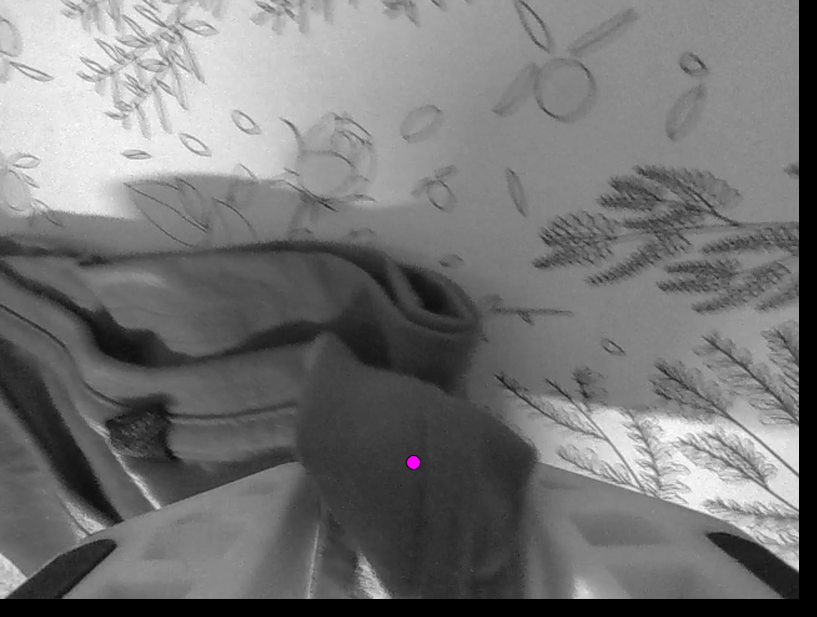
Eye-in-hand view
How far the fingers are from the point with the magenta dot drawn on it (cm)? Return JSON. {"estimate_cm": 1.8}
